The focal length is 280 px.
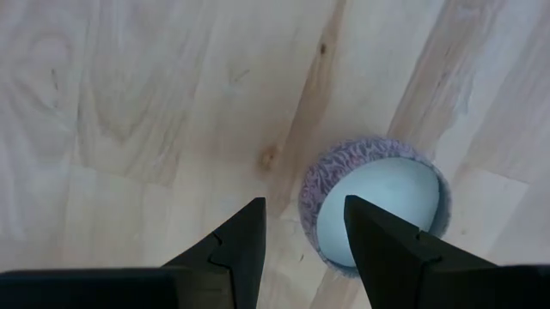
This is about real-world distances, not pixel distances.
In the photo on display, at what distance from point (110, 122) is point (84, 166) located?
2.8 cm

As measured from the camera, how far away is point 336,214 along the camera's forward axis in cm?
13.7

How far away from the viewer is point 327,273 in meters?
0.171

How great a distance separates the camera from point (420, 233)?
72 mm

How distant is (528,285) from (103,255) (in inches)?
7.05

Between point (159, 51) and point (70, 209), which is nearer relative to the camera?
point (159, 51)

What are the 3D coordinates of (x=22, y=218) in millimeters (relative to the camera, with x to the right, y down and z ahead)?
(-131, 31, 142)

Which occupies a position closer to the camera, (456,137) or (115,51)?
(115,51)

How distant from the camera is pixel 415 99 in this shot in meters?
0.138

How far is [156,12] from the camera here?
11.6cm

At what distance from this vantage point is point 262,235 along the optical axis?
0.092m

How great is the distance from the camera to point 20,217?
141 mm

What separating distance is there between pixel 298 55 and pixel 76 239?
0.151 m

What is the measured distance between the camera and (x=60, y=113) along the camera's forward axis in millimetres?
126

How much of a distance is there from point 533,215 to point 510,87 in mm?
86

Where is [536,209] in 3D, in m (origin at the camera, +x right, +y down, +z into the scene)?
(0.158, 0.031, 0.168)
